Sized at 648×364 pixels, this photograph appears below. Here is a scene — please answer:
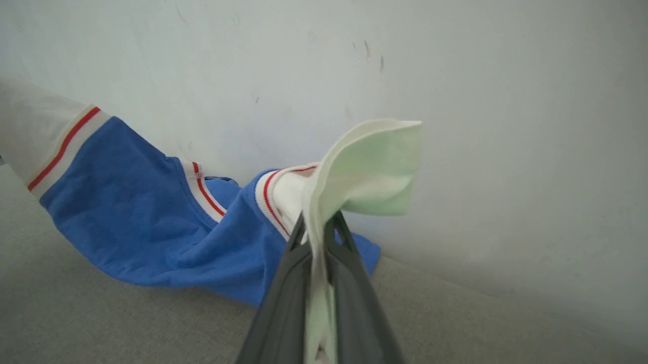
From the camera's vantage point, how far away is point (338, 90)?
0.968ft

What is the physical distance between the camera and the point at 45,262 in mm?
275

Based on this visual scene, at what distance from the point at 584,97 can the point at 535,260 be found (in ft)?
0.655

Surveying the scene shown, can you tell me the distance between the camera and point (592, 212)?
0.239m

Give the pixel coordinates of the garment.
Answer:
(126, 212)

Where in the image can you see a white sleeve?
(370, 167)

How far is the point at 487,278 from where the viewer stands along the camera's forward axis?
0.342 metres

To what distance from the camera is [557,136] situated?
220 mm

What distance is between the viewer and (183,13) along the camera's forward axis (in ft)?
1.113

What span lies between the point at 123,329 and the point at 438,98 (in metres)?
0.368

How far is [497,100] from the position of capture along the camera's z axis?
227 mm

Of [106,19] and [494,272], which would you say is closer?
[494,272]

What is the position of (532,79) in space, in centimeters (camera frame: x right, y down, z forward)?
(18.1, -8.8, 20.6)

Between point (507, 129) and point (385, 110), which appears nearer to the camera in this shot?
point (507, 129)

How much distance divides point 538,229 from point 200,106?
1.690 ft

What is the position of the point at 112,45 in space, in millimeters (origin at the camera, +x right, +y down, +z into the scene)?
(-391, -257, 454)

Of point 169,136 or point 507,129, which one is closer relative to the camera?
point 507,129

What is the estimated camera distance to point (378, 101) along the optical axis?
280mm

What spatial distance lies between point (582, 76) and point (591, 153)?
0.239ft
